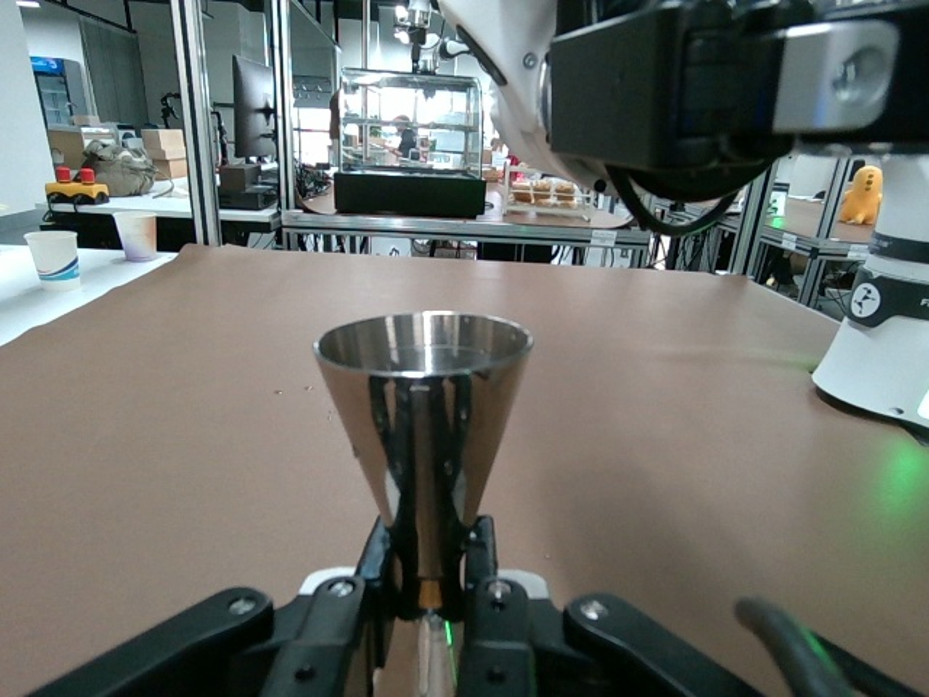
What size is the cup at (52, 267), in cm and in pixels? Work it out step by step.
True size ≈ 9.0 cm
Edge pixels: (49, 231), (54, 289)
Size in the image = sqrt((54 - 49)^2 + (289 - 231)^2) = 58 px
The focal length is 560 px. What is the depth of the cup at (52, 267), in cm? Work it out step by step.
Depth = focal length * true size / size in the image = 560 * 9.0 / 58 = 86.9 cm
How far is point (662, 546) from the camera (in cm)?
38.8
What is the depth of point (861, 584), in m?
0.364
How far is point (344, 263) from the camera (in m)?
1.125
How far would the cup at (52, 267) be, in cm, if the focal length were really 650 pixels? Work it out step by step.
Depth = focal length * true size / size in the image = 650 * 9.0 / 58 = 100.9 cm
